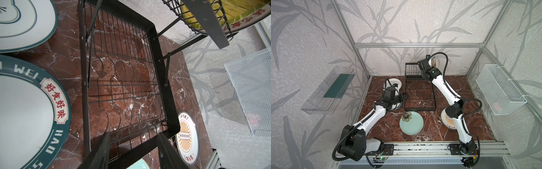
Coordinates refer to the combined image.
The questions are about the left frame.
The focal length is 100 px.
Distance of the lettered plate at <29, 109> from the lens? I need it in meters. Reply in plain English. From the viewpoint of this photo, the lettered plate at <29, 109> is 0.165 m away.
How far to the left or right of where the gripper is pointing is the lettered plate at <29, 109>? I need it in meters. Reply in plain English. Relative to the jaws, the side-to-side position of the lettered plate at <29, 109> is 0.184 m to the left.
